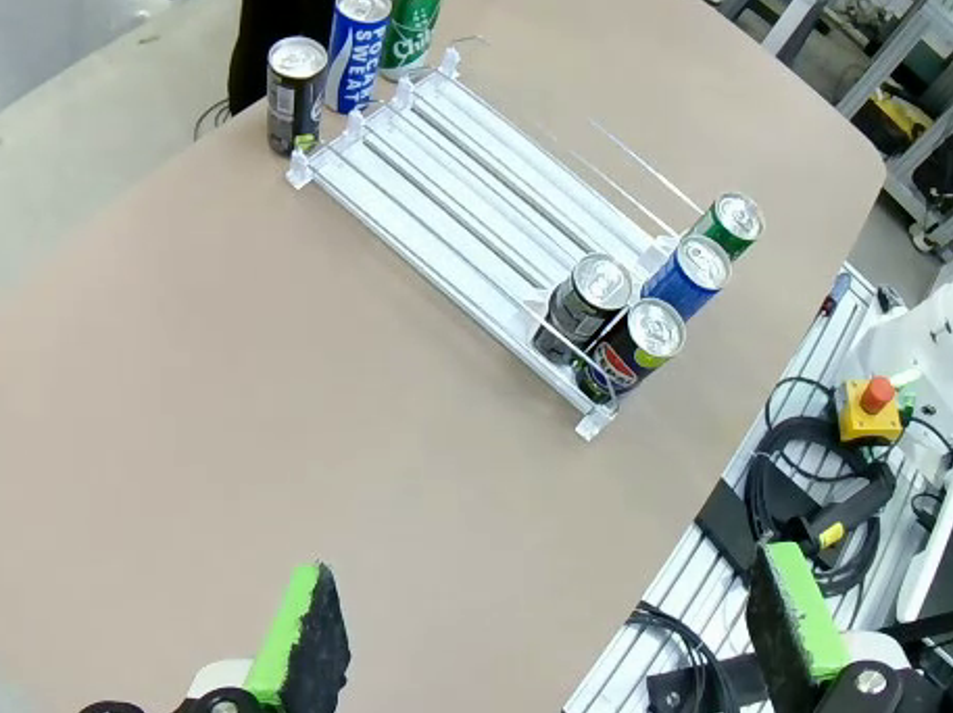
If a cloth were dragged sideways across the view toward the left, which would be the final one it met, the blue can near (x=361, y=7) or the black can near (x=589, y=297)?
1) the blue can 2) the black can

1

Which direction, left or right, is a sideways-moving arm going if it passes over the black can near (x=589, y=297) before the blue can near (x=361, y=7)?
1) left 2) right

1

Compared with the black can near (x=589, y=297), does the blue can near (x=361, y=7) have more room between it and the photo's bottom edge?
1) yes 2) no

1

